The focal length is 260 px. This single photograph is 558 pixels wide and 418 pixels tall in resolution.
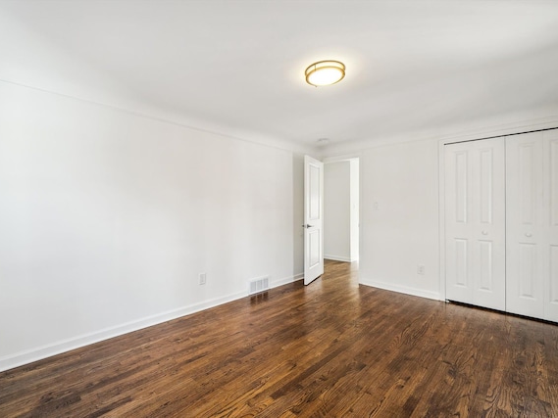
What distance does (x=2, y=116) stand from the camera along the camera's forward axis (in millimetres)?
1943

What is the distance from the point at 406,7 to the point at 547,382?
2.68 meters

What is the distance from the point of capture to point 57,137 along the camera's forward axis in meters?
2.19

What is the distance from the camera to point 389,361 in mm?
2161

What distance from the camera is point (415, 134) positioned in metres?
3.82

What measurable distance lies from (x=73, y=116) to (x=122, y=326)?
2046 millimetres

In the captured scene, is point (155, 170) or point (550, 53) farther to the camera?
point (155, 170)

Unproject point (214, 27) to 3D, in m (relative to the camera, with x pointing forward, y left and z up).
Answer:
(1.58, 0.40, 1.11)

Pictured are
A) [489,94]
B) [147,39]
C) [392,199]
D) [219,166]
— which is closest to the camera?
[147,39]

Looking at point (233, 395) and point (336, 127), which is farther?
point (336, 127)

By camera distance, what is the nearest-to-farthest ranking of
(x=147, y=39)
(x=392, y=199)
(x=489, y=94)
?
(x=147, y=39) < (x=489, y=94) < (x=392, y=199)

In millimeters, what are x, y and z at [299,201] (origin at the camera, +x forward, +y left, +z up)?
(4666, -351, 141)

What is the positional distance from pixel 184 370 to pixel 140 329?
0.98 metres

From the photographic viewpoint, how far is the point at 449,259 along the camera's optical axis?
142 inches

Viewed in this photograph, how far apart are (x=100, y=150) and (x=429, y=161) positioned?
4.02m

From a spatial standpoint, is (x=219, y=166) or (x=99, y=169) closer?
(x=99, y=169)

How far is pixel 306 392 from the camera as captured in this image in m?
1.78

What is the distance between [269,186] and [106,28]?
2.81 metres

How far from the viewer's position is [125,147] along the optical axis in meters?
2.58

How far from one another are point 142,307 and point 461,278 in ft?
12.8

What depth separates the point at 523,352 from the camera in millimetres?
2340

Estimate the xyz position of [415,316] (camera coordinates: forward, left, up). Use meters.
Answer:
(3.08, -1.55, -1.24)

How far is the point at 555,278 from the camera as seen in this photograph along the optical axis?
2.97m
